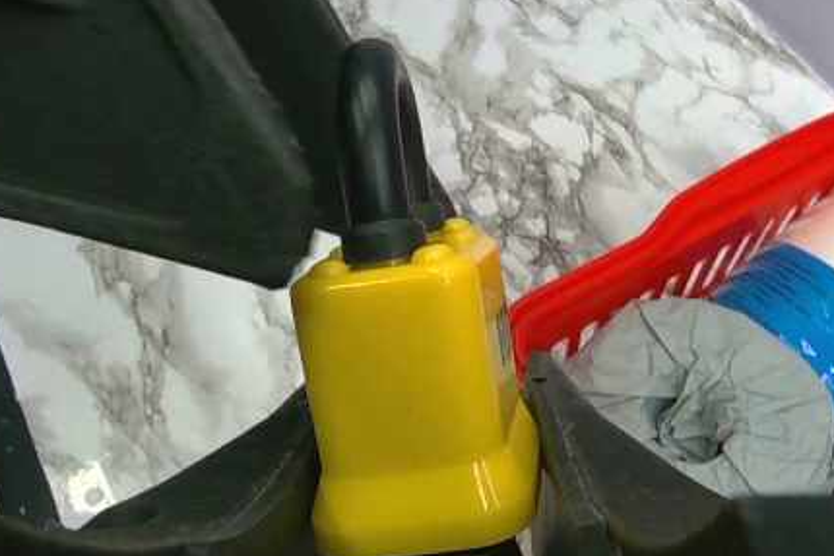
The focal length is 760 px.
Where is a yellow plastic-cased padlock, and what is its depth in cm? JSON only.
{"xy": [423, 427], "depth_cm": 8.7}
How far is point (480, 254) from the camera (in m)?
0.094
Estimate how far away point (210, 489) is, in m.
0.084
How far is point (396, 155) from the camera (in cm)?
9.1
